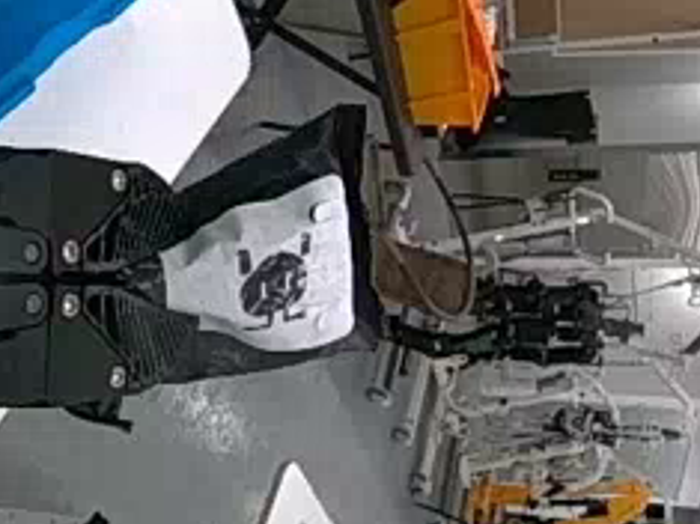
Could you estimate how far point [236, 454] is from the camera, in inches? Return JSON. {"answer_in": 91.2}
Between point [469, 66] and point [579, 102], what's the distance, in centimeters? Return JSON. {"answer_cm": 377.6}
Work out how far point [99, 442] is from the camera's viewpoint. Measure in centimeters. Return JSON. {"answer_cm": 172.1}
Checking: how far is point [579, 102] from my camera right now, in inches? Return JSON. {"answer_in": 186.6}
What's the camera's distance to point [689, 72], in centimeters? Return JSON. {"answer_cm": 436.4}
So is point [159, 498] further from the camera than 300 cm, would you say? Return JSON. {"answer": false}
